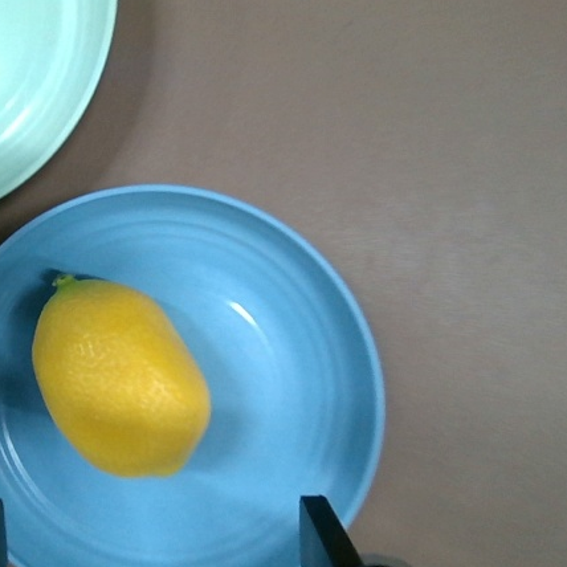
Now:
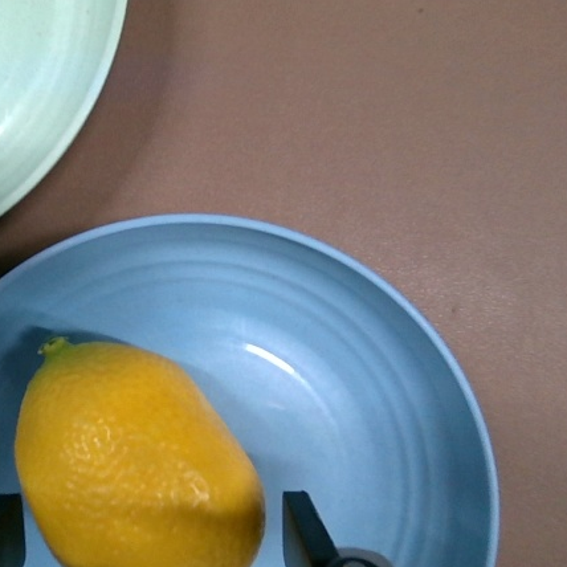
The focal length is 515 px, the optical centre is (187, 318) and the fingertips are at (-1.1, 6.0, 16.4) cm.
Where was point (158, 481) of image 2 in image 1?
[130, 372]
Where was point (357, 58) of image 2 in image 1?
[298, 62]
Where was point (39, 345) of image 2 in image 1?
[52, 279]
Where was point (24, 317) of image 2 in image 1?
[37, 259]
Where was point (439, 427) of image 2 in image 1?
[348, 356]
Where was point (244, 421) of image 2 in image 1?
[201, 344]
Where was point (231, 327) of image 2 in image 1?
[193, 273]
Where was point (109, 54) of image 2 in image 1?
[102, 59]
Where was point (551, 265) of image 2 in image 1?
[448, 228]
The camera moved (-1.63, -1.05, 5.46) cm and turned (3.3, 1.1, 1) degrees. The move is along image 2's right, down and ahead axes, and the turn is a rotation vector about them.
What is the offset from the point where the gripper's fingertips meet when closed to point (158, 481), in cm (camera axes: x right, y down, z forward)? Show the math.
Same point in image 1: (130, 372)
Lens distortion: small
Without the rotation = (130, 372) rotated by (-3.3, -1.1, -1) degrees = (121, 403)
Shift in y = 403 − 481 = -78 px
Pixels from centre = 403 − 318 = 85 px
Depth = (focal length × move down − pixels from centre × move ahead) ÷ shift = (515 × (-1.05) − 85 × 5.46) ÷ (-78) = (-540.75 − 464.1) ÷ (-78) = -1004.85 ÷ (-78) = 12.9 cm
Right of the camera = (x − centre x) × depth ÷ focal length = (158 − 187) × 12.9 ÷ 515 = -0.7 cm
Down from the camera = (y − centre y) × depth ÷ focal length = (481 − 318) × 12.9 ÷ 515 = 4.1 cm
Offset = (right, down, depth) − fingertips = (-0.7, 4.1, 12.9) − (-1.1, 6.0, 16.4) = (0.4, -1.9, -3.5) cm
Would closing now pinch that exact spot? no
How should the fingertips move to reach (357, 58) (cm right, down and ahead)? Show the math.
Same point in image 1: (298, 62)
Lens distortion: small
Without the rotation = (298, 62) rotated by (-3.3, -1.1, -1) degrees = (281, 97)
Shift in x = 281 − 357 = -76 px
Pixels from centre = 281 − 187 = 94 px
Depth = (focal length × move right − pixels from centre × move ahead) ÷ shift = (515 × (-1.63) − 94 × 5.46) ÷ (-76) = (-839.45 − 513.24) ÷ (-76) = -1352.69 ÷ (-76) = 17.8 cm
Right of the camera = (x − centre x) × depth ÷ focal length = (357 − 187) × 17.8 ÷ 515 = 5.9 cm
Down from the camera = (y − centre y) × depth ÷ focal length = (58 − 318) × 17.8 ÷ 515 = -9.0 cm
Offset = (right, down, depth) − fingertips = (5.9, -9.0, 17.8) − (-1.1, 6.0, 16.4) = (7.0, -15.0, 1.4) cm
Would closing now pinch that exact spot? no
